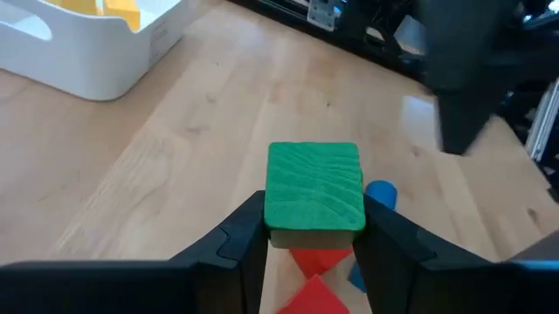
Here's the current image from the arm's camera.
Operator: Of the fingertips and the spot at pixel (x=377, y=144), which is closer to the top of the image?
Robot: The spot at pixel (x=377, y=144).
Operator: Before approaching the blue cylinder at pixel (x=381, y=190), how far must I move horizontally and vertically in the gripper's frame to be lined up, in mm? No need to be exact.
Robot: Right: 80 mm and down: 59 mm.
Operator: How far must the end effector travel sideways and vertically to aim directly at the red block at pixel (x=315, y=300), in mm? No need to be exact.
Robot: Right: 10 mm and down: 83 mm.
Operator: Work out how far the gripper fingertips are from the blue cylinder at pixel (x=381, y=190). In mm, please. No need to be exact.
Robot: About 170 mm.
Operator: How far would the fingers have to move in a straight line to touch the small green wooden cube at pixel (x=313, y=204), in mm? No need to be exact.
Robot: About 25 mm.
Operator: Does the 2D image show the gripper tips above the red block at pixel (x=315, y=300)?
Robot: Yes.
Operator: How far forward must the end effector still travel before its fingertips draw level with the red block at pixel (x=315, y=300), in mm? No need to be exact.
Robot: About 35 mm.
